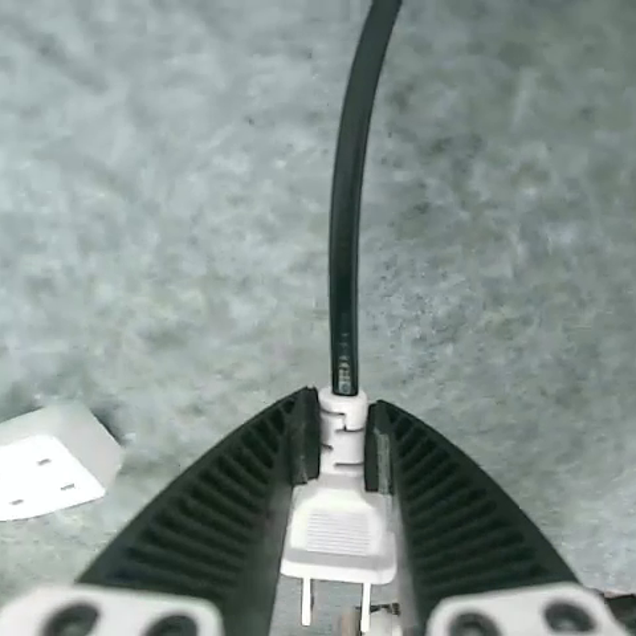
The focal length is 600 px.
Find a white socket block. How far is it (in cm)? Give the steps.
Location: (35, 460)
Edges: (18, 416), (53, 512)
Size in pixels = sqrt((53 - 18)^2 + (512 - 416)^2) = 102 px
True size ≈ 3.4 cm
Depth = focal length * true size / size in pixels = 600 * 3.4 / 102 = 20.0 cm
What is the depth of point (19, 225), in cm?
17.4
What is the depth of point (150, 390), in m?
0.201
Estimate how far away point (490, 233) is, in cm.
17.2
